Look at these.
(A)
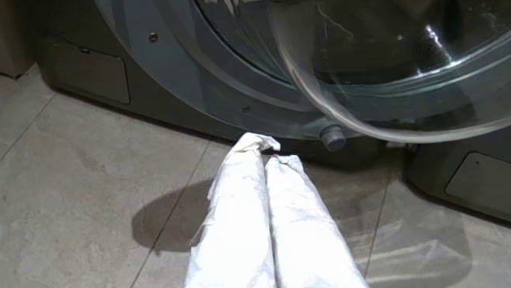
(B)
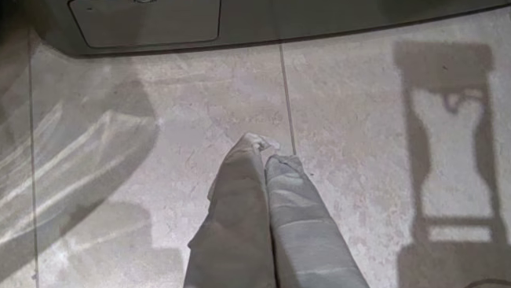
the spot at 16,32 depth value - 66.8 cm
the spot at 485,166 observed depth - 68.4 cm
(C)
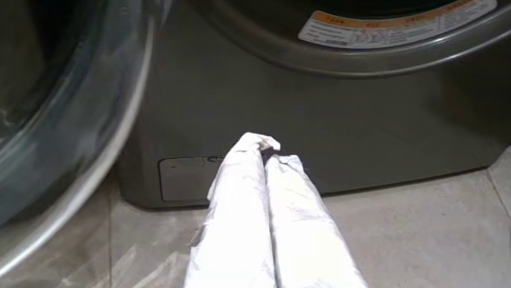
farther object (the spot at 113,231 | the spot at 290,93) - the spot at 113,231
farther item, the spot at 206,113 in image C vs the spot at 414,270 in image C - the spot at 414,270 in image C
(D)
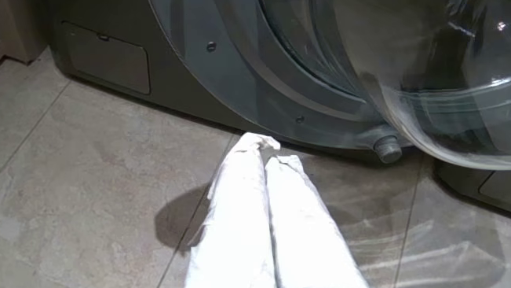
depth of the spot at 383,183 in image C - 86.4 cm
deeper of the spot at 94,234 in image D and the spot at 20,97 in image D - the spot at 20,97 in image D
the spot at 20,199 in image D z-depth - 80.2 cm
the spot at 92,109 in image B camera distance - 65.2 cm
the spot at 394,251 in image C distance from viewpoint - 81.8 cm
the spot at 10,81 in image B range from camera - 64.9 cm
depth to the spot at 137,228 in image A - 82.8 cm
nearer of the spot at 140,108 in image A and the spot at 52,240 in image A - the spot at 52,240 in image A
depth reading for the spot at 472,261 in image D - 82.6 cm
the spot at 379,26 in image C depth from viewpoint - 63.1 cm
